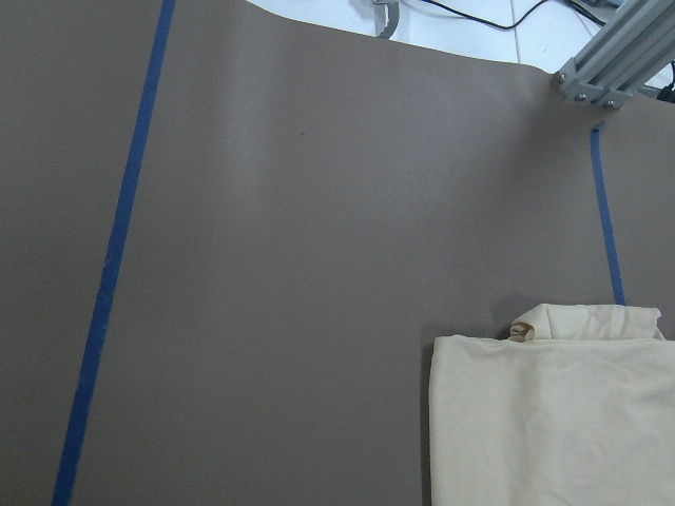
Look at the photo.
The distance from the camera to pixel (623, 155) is 471 mm.
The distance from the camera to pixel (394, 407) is 339 mm.
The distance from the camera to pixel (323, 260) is 363 mm.
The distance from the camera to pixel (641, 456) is 363 mm.
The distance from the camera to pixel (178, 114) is 376 mm.
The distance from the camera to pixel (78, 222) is 331 mm.
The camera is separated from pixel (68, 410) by 292 mm.
